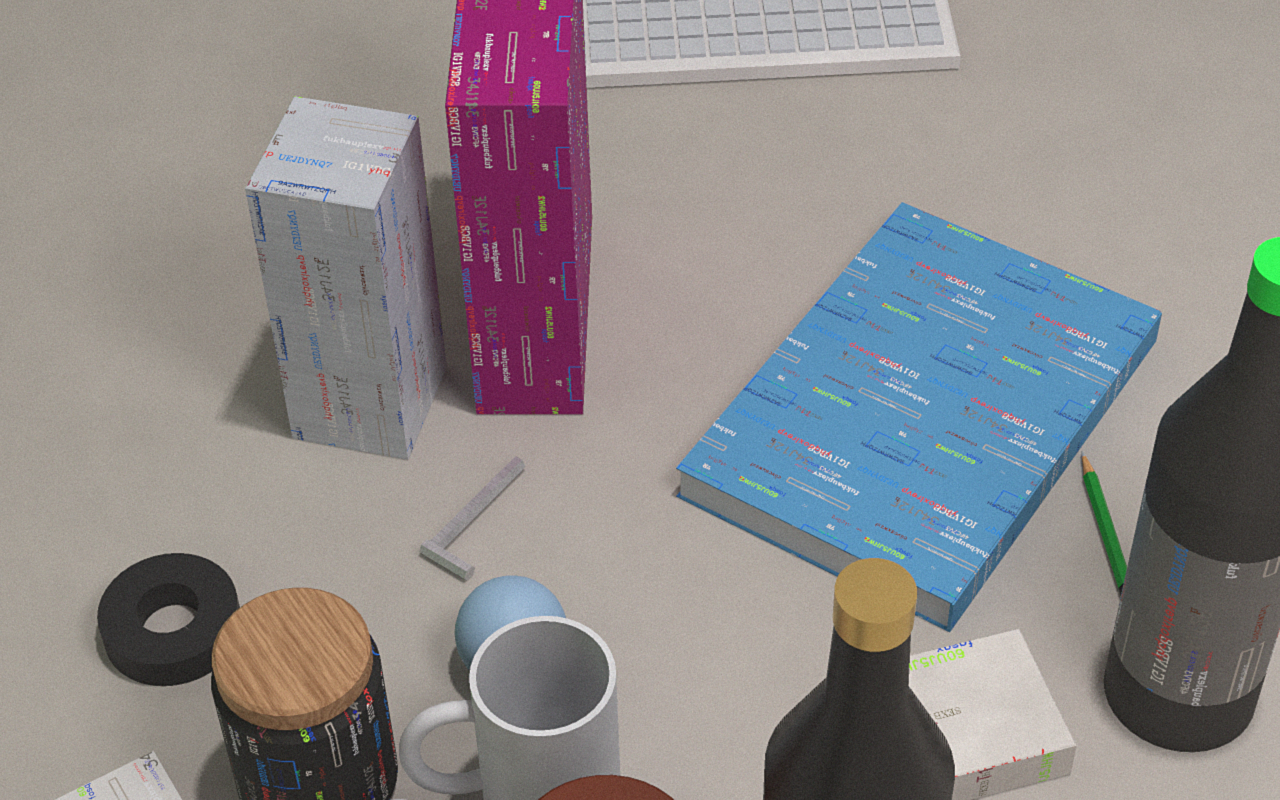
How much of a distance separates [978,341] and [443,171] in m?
0.356

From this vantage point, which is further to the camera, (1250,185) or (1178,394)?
(1250,185)

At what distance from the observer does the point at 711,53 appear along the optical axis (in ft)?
4.953

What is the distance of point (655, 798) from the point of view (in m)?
1.039

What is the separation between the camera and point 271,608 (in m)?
1.102

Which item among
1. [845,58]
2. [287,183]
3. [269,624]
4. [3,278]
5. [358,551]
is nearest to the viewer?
[269,624]

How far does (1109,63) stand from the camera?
1.522 m

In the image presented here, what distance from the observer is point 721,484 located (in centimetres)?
126.0

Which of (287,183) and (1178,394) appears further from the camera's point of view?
(1178,394)

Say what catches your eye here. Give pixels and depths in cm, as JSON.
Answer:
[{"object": "mug", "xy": [530, 695], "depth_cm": 114.9}, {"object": "hex key", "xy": [465, 518], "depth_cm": 127.0}]

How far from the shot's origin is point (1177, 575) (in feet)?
3.548

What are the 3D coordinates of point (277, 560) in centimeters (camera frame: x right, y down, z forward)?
(-19.2, 8.5, 126.2)

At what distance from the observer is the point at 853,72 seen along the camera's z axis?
59.68 inches

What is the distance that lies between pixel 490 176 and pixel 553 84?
0.060 metres

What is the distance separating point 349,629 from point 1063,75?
0.662m

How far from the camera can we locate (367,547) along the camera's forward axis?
126.6cm

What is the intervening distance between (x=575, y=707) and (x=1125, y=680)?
0.882ft

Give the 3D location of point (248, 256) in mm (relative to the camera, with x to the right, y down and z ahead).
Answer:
(-233, -86, 1417)
